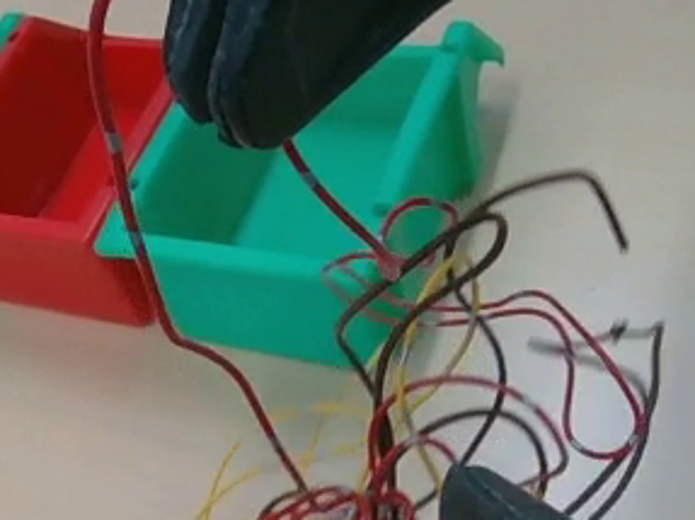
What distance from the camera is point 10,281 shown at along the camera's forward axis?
0.458 metres

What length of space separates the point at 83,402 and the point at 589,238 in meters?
0.241

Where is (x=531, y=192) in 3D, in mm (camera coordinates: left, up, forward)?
(-83, 30, 457)

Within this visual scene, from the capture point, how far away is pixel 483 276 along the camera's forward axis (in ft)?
1.417

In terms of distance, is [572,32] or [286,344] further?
[572,32]

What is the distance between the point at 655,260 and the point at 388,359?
0.391 feet

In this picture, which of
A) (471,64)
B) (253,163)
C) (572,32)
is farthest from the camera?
(572,32)

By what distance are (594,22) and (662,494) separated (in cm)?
26.5

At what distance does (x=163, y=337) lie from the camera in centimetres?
44.8

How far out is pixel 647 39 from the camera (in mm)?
503

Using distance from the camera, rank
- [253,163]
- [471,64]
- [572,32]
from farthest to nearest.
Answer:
[572,32] > [253,163] > [471,64]

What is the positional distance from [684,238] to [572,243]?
0.045 metres

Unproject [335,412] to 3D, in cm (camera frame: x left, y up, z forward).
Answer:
(0.6, -6.5, 40.3)

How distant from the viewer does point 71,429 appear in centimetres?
42.5

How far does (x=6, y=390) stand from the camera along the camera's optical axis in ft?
1.465

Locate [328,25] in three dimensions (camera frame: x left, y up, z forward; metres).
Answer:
(0.002, 0.025, 0.105)

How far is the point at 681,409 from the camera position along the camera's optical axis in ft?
1.222

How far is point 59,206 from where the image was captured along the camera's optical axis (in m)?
0.517

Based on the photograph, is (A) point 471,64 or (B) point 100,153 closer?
(A) point 471,64

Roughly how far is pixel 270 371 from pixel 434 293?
0.080 m

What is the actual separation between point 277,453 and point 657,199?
20.1 centimetres

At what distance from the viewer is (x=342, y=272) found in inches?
13.78

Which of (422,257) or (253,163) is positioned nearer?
(422,257)
